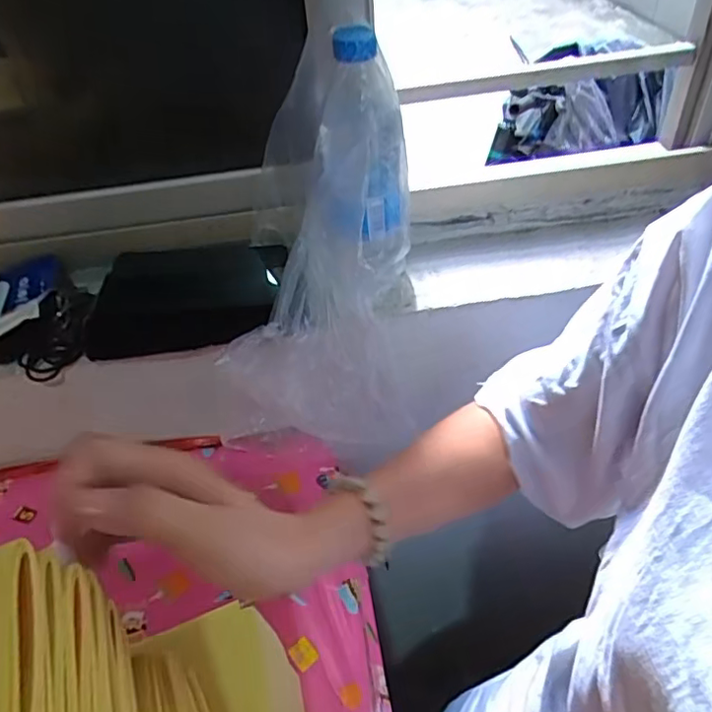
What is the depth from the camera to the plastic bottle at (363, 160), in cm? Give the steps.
Opposite edges: (363, 24), (368, 262)
Actual size across the line of sight ≈ 19.1 cm
Size in the image = √((368 − 363)² + (262 − 24)²) = 238 px
Focal length ≈ 590 px
Distance = focal length × actual size ÷ size in the image = 590 × 19.1 ÷ 238 = 47.3 cm
